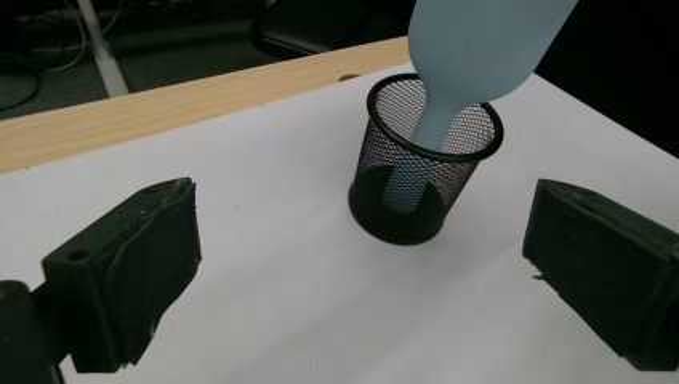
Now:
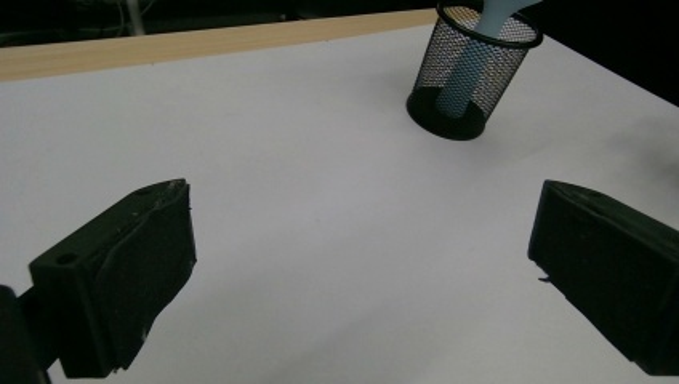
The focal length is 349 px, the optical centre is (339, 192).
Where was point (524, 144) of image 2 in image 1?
[492, 238]
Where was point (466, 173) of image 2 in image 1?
[417, 298]
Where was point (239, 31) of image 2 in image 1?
[163, 94]
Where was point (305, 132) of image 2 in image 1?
[214, 258]
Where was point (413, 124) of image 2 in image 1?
[356, 225]
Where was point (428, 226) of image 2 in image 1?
out of view
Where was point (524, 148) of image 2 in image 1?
[491, 244]
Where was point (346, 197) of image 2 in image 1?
[255, 366]
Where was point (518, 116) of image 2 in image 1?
[486, 193]
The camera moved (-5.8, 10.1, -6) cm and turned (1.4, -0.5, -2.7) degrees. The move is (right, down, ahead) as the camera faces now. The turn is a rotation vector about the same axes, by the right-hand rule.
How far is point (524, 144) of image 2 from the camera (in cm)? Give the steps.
Same point in image 1: (492, 238)
Lens distortion: small
With the camera's turn undone = (492, 238) rotated by (-1.4, 0.5, 2.7) degrees = (494, 254)
Parallax in y = 254 - 144 = 110 px
Pixels from centre = 254 - 192 = 62 px
Depth = (focal length * move down - pixels from centre * move ahead) / parallax = (349 * 10.1 - 62 * (-6)) / 110 = (3524.9 - (-372)) / 110 = 3896.9 / 110 = 35.4 cm
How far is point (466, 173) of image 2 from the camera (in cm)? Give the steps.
Same point in image 1: (417, 298)
Lens distortion: small
With the camera's turn undone = (417, 298) rotated by (-1.4, 0.5, 2.7) degrees = (415, 311)
Parallax in y = 311 - 173 = 138 px
Pixels from centre = 311 - 192 = 119 px
Depth = (focal length * move down - pixels from centre * move ahead) / parallax = (349 * 10.1 - 119 * (-6)) / 138 = (3524.9 - (-714)) / 138 = 4238.9 / 138 = 30.7 cm
